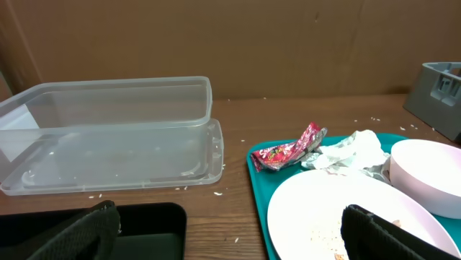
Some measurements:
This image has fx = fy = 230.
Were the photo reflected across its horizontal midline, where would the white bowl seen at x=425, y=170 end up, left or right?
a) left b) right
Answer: b)
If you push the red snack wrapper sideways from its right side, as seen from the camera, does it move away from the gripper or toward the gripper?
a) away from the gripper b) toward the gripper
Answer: b)
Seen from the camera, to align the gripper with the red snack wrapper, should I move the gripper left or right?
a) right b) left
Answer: a)
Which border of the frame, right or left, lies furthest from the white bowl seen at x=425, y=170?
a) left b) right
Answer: a)
